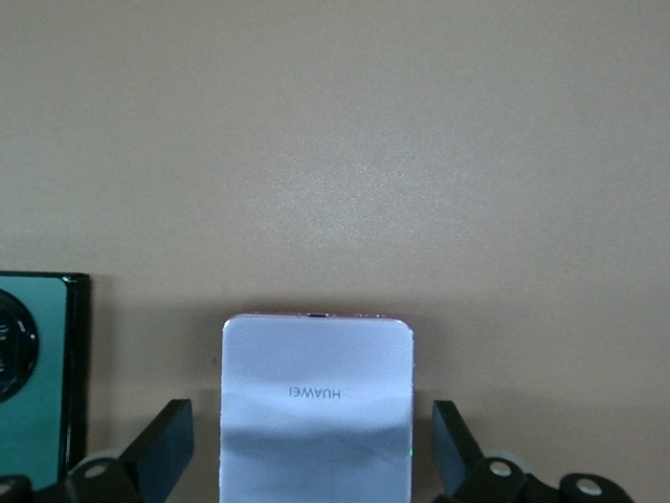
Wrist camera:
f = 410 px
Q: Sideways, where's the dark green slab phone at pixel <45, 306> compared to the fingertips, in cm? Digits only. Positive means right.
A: -10.4
